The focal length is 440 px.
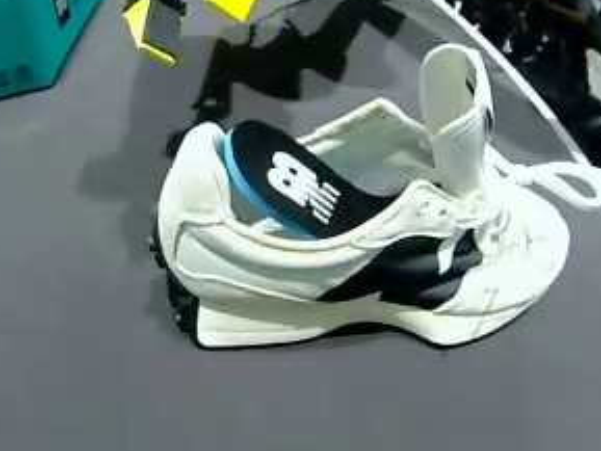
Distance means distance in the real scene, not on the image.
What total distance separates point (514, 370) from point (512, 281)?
67mm

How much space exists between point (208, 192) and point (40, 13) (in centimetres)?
38.6

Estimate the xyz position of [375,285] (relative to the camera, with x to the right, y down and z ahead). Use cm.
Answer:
(4.0, 3.1, 22.9)

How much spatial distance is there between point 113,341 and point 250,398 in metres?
0.093

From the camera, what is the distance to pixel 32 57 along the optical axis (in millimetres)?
400

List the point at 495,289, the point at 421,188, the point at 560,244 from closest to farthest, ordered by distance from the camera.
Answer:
the point at 421,188, the point at 495,289, the point at 560,244

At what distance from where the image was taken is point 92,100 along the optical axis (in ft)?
1.372

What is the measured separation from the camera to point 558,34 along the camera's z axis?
2.525 m

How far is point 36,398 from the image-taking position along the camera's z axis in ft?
0.708

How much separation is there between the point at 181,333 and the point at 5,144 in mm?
292

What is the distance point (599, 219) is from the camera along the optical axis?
1.338 feet

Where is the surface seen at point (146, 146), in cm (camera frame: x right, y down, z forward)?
(-13.2, -7.4, 37.1)

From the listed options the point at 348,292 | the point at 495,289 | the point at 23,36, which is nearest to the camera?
the point at 348,292

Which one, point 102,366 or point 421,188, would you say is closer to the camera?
point 421,188

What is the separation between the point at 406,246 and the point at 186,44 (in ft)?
1.396

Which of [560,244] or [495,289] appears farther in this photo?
[560,244]

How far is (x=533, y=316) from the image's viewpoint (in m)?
0.304

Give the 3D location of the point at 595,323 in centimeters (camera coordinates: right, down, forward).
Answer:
(25.8, 6.4, 31.3)

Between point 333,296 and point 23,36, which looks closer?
point 333,296

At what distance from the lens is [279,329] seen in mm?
251

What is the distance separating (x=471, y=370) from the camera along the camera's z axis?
0.266 m

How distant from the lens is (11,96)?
0.428m

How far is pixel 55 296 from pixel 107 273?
4.0 cm
